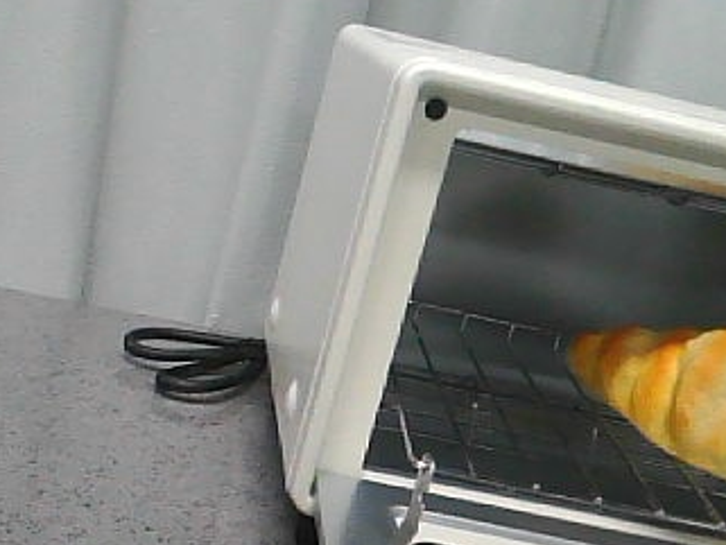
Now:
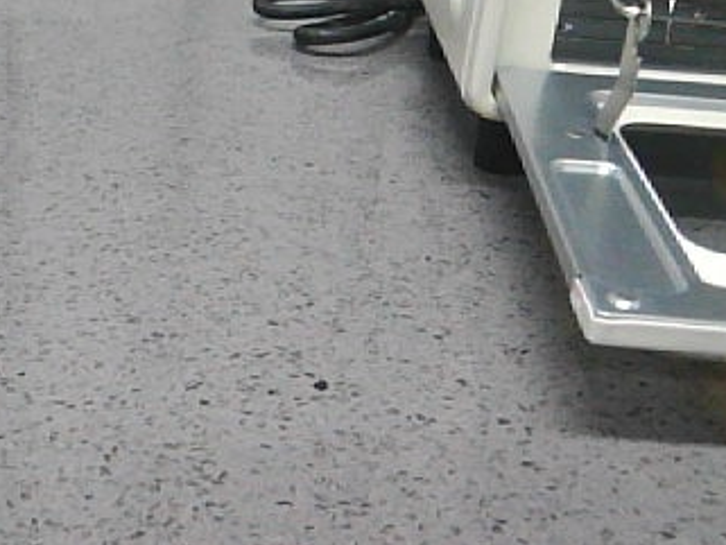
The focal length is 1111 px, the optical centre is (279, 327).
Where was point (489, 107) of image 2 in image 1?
[307, 505]
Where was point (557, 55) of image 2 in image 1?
[368, 462]
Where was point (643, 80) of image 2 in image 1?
[434, 498]
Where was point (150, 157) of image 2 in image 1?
[6, 509]
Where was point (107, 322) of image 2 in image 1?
out of view
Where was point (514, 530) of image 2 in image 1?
out of view
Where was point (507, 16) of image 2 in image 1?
[327, 435]
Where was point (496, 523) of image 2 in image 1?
out of view
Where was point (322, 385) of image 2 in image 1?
out of view
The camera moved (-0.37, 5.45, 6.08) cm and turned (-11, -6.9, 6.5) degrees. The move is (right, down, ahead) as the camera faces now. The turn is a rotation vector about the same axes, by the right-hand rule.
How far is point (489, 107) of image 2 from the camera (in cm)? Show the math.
Same point in image 1: (307, 505)
Lens distortion: small
With the camera's turn undone = (307, 505) rotated by (11, 6.9, -6.5) degrees = (449, 279)
Disparity in y = 279 - 107 = 172 px
Pixels from centre = 279 - 327 = -48 px
Depth = (focal length × move down - pixels from centre × move ahead) / disparity = (1111 × 5.45 - (-48) × 6.08) / 172 = (6054.95 - (-291.84)) / 172 = 6346.79 / 172 = 36.9 cm
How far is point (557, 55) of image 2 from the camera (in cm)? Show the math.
Same point in image 1: (368, 462)
Lens distortion: small
With the camera's turn undone = (368, 462) rotated by (11, 6.9, -6.5) degrees = (507, 230)
Disparity in y = 230 - 55 = 175 px
Pixels from centre = 230 - 327 = -97 px
Depth = (focal length × move down - pixels from centre × move ahead) / disparity = (1111 × 5.45 - (-97) × 6.08) / 175 = (6054.95 - (-589.76)) / 175 = 6644.71 / 175 = 38.0 cm
